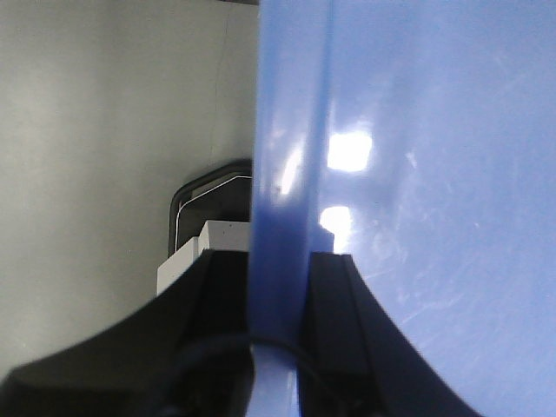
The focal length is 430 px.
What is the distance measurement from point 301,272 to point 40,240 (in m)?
1.06

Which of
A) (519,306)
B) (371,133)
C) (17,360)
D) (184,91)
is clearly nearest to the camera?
(371,133)

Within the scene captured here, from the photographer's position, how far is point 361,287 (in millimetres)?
98

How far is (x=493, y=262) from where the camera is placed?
165mm

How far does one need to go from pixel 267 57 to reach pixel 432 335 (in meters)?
0.13

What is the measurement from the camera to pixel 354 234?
0.495 ft

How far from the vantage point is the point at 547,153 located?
155mm

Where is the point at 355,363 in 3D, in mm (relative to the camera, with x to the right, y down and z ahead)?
(15, 30, 72)

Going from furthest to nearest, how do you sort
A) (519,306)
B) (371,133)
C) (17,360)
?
(17,360)
(519,306)
(371,133)

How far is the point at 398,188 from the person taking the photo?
0.15m

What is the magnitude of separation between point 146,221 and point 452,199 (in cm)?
95.5

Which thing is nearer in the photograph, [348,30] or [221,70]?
[348,30]

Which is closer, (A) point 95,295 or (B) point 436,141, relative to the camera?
(B) point 436,141

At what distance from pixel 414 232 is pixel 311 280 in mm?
68

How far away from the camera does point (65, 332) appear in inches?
44.22

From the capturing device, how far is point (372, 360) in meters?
0.07

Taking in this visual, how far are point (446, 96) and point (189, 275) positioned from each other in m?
0.10

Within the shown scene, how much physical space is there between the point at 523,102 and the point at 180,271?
2.716 feet

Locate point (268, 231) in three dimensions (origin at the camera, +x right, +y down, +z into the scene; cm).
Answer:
(0.0, 1.1, 10.8)

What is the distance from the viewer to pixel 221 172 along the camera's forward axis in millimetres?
1029

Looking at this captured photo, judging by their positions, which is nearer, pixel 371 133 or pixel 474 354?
pixel 371 133

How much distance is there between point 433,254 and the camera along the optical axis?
0.16 meters

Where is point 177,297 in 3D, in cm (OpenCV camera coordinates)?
(-1.9, 2.3, 9.0)
